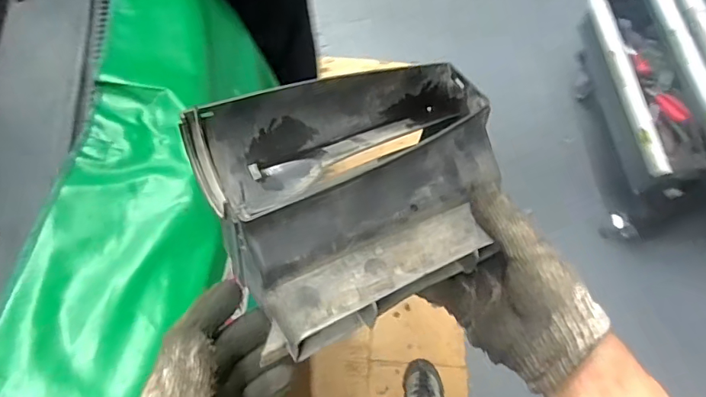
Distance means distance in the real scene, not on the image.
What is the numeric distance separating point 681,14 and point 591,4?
9.49 inches

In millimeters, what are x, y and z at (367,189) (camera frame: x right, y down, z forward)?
(10, -6, 310)

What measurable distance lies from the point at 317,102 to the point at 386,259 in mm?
134

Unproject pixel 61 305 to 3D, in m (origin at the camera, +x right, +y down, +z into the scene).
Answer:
(-0.338, 0.123, 0.554)

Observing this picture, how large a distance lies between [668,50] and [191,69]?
1.375 meters

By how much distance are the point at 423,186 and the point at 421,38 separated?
6.787 feet

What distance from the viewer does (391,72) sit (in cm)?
37.9

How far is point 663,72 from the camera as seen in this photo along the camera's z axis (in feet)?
4.746

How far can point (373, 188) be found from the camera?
312 millimetres

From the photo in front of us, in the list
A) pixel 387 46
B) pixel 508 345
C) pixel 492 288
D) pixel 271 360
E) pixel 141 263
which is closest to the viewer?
pixel 271 360

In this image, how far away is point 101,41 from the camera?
70.0 cm

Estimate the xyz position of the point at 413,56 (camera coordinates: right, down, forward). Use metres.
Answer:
(0.294, -0.690, 2.317)

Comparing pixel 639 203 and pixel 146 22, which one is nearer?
pixel 146 22

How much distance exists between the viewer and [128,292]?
582mm

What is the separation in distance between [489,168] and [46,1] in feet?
2.328

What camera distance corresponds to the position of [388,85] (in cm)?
38.2

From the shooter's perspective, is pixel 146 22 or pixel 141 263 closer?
pixel 141 263

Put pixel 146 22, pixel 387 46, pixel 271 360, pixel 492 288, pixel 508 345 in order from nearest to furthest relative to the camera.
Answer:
pixel 271 360 → pixel 508 345 → pixel 492 288 → pixel 146 22 → pixel 387 46

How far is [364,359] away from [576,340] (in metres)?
1.215

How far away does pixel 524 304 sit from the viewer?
328 mm

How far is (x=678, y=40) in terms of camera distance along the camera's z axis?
135.7 centimetres

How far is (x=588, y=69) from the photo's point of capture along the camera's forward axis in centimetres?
170.2

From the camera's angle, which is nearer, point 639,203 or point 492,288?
point 492,288
